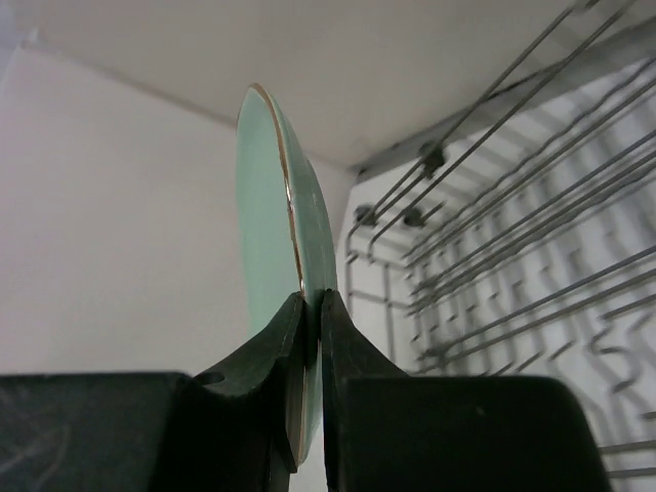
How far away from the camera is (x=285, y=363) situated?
0.083m

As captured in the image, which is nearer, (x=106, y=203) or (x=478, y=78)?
(x=478, y=78)

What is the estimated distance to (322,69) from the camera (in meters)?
0.519

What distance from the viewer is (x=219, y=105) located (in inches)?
26.52

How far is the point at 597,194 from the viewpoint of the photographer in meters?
0.330

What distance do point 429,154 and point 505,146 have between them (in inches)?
3.73

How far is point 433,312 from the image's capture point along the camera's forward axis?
46.5 cm

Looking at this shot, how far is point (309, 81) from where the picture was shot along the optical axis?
55.1cm

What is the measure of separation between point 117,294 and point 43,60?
1.222 feet

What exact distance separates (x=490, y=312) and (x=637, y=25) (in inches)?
10.63

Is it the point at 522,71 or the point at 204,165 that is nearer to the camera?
the point at 522,71

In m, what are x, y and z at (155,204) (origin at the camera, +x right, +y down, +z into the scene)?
(-0.289, -0.073, 0.667)

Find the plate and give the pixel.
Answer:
(287, 267)

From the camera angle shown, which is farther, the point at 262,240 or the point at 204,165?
the point at 204,165

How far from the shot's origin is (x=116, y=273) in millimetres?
641

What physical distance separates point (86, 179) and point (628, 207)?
2.271 feet

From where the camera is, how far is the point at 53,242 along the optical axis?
0.607 m

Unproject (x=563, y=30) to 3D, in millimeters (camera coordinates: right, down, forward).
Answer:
(214, -201, 368)
